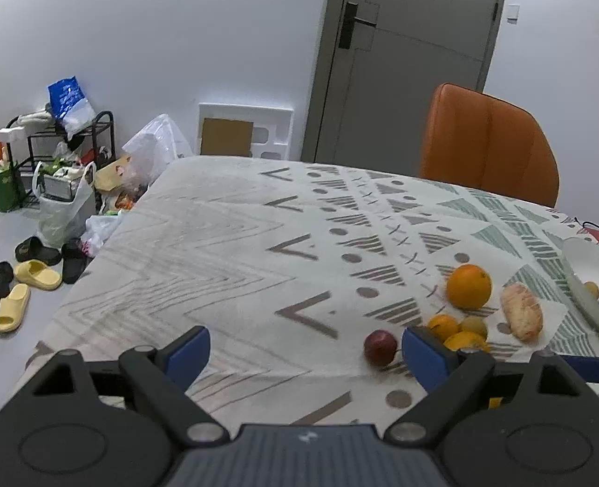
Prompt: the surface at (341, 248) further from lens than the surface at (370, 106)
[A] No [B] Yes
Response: A

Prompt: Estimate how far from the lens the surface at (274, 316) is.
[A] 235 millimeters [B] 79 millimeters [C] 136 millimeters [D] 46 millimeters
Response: A

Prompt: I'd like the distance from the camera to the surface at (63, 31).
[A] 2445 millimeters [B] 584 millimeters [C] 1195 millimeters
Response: C

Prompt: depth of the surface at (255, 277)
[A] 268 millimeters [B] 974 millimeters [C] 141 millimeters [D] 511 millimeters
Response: A

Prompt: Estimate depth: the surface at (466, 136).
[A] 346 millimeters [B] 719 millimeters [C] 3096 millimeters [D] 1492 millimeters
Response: B

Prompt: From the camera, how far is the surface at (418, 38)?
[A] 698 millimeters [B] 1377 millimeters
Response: B

